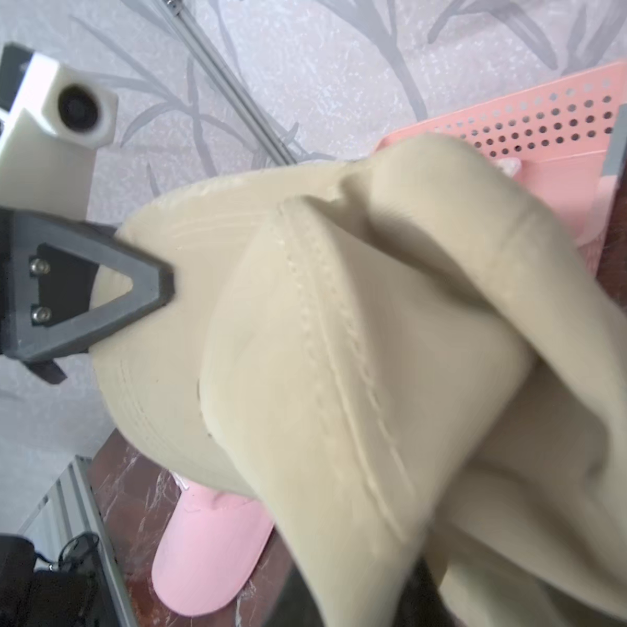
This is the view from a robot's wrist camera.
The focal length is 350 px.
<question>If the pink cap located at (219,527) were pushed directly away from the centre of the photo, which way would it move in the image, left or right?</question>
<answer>Left</answer>
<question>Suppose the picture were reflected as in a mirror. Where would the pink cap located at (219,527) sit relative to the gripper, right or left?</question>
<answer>Right</answer>
